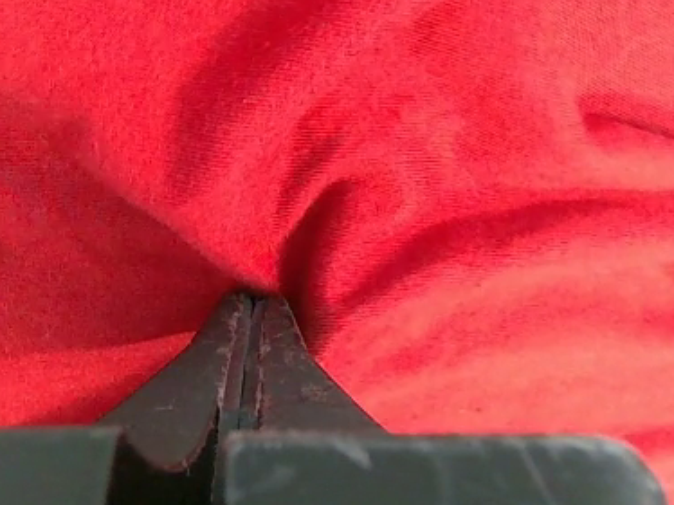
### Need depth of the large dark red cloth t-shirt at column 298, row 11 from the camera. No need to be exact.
approximately 119 mm

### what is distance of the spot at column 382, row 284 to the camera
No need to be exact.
approximately 148 mm

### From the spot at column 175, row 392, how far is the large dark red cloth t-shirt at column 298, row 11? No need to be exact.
approximately 68 mm

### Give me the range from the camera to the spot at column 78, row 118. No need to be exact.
approximately 117 mm

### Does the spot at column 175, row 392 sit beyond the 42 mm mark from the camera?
yes

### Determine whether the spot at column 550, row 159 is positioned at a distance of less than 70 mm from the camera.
no

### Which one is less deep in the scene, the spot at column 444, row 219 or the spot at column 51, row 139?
the spot at column 51, row 139

